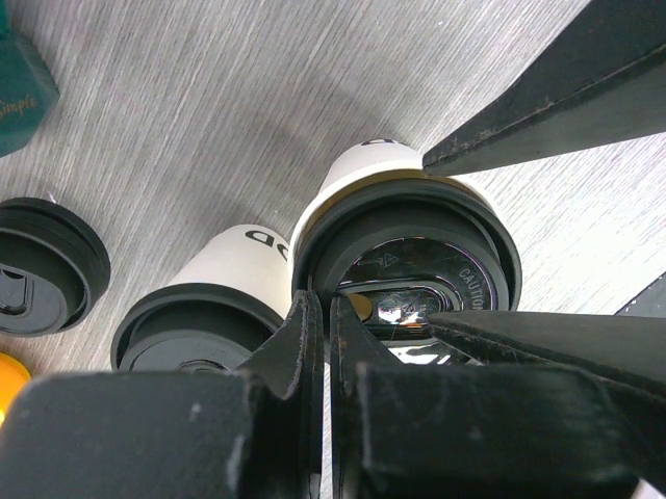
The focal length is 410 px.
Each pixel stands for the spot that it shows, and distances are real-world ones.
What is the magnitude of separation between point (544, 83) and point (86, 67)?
0.252 metres

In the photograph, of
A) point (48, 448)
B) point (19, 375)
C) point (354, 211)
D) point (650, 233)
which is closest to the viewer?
point (48, 448)

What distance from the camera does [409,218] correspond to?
0.138 meters

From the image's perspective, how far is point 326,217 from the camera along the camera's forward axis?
0.146 meters

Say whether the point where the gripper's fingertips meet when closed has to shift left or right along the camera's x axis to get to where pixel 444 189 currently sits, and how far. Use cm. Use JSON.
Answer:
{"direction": "right", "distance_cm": 4.2}

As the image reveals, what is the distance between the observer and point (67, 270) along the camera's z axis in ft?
0.834

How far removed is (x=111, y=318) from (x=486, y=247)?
11.20 inches

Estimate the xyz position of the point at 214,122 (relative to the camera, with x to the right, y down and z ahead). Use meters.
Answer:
(-0.072, -0.078, 0.245)

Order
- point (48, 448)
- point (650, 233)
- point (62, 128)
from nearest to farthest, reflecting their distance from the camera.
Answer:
point (48, 448), point (62, 128), point (650, 233)

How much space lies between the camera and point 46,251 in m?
0.246

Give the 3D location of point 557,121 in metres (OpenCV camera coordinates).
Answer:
(0.041, -0.024, 0.075)

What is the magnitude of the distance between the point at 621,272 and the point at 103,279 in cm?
36.6

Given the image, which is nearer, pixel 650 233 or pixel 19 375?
pixel 650 233

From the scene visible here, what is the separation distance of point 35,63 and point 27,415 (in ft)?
0.835

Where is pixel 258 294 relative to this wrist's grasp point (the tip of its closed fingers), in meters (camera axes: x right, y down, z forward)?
(-0.031, 0.001, 0.036)

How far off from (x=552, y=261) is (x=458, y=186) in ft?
0.577

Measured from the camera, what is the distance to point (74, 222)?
0.269m

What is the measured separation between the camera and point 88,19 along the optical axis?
221 millimetres

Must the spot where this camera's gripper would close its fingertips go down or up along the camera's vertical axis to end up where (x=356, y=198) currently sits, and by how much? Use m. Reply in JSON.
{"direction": "up", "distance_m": 0.037}

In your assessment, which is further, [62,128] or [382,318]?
[62,128]

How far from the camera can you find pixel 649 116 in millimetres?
76

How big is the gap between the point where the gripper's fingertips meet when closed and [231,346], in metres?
0.047

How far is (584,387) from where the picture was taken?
34 millimetres

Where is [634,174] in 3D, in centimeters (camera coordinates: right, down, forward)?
(19.1, -4.9, 25.7)

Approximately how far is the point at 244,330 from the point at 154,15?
18.0 cm

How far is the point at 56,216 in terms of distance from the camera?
0.863ft

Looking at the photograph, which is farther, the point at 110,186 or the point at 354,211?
the point at 110,186
